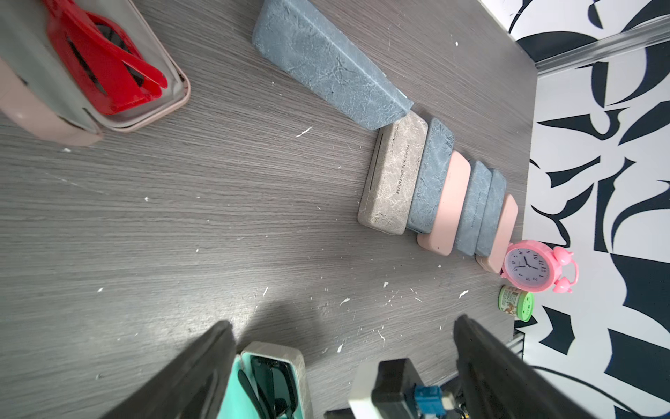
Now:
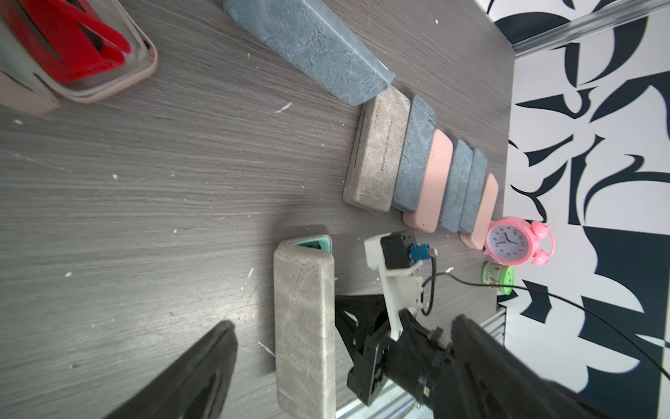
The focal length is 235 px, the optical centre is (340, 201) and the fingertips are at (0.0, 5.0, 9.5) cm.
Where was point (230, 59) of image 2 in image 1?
[255, 88]
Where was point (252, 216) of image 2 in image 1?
[269, 236]
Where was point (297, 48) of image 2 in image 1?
[319, 78]
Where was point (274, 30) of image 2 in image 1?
[298, 62]
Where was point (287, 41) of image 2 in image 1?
[310, 72]
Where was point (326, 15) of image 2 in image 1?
[348, 50]
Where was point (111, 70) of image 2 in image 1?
[149, 102]
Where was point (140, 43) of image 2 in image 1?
[176, 77]
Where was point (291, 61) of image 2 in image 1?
[313, 90]
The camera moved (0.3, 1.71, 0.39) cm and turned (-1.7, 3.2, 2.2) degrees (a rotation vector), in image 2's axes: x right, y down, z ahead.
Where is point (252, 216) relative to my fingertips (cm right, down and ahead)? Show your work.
Same point in image 1: (269, 236)
Lens distortion: small
Corrected for the turn = (269, 236) rotated by (1.7, -3.2, -2.2) degrees = (256, 232)
Parallax in y = 232 - 216 = 16 px
Pixels from centre = 232 - 201 = 31 px
Depth = (focal length * move down - pixels from centre * move ahead) / parallax = (235 * 1.71 - 31 * 0.39) / 16 = (401.85 - 12.09) / 16 = 389.76 / 16 = 24.4 cm
Right of the camera ≈ -9.3 cm
Down from the camera ≈ 1.4 cm
Offset = (right, down, depth) - fingertips = (-9.3, 1.4, 24.4) - (0.0, 5.0, 9.5) = (-9.3, -3.6, 14.9) cm
Would closing now pinch that exact spot? no
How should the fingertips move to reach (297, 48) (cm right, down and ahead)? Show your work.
Same point in image 1: (319, 78)
Lens distortion: small
Corrected for the turn = (319, 78) rotated by (1.7, -3.2, -2.2) degrees = (300, 69)
Parallax in y = 69 - 48 = 21 px
Pixels from centre = 69 - 201 = -132 px
Depth = (focal length * move down - pixels from centre * move ahead) / parallax = (235 * 1.71 - (-132) * 0.39) / 21 = (401.85 - (-51.48)) / 21 = 453.33 / 21 = 21.6 cm
Right of the camera ≈ -4.0 cm
Down from the camera ≈ -13.2 cm
Offset = (right, down, depth) - fingertips = (-4.0, -13.2, 21.6) - (0.0, 5.0, 9.5) = (-4.0, -18.2, 12.1) cm
Would closing now pinch that exact spot? no
